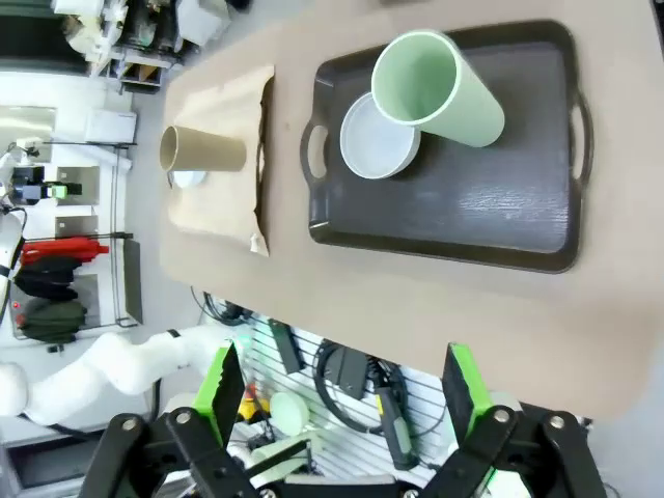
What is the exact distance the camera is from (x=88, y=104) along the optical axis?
10.606 ft

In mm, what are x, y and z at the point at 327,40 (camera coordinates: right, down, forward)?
(-10, -374, 564)

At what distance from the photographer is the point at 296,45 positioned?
24.17 inches

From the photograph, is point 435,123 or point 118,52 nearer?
point 435,123

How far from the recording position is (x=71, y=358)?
3506 millimetres

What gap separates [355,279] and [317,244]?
93mm

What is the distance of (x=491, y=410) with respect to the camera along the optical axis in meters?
0.095

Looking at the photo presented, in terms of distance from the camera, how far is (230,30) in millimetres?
2254

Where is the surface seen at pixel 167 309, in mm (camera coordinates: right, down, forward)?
(-1528, 451, 3220)

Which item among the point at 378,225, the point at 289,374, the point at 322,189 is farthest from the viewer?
the point at 289,374

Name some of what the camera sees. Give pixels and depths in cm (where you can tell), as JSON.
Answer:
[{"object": "tan cup", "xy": [202, 150], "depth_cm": 63.6}, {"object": "pale blue bowl", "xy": [185, 178]}]

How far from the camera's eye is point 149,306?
355.7 cm

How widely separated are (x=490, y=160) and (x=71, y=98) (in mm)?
4314

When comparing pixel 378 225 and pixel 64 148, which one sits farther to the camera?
pixel 64 148

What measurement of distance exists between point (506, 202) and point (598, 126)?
0.143m

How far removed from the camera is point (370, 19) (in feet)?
1.645

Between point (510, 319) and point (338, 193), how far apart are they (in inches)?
12.18

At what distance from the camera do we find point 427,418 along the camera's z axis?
2.147 feet
